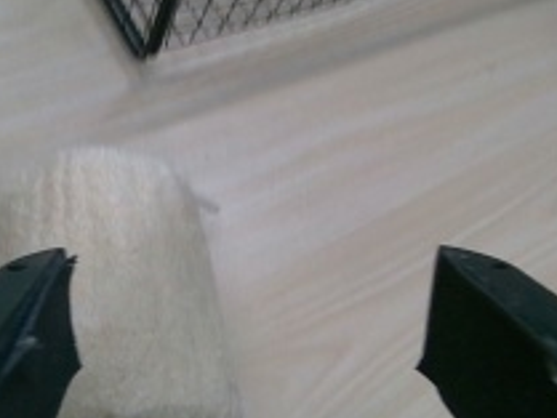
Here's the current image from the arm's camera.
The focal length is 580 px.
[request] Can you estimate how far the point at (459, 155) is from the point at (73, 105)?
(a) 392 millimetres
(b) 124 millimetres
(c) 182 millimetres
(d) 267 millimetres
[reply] c
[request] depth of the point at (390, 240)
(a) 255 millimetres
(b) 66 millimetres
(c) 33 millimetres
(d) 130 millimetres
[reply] a
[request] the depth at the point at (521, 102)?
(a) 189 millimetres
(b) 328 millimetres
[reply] b
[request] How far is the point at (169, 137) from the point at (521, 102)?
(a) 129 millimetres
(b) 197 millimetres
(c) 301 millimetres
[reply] b
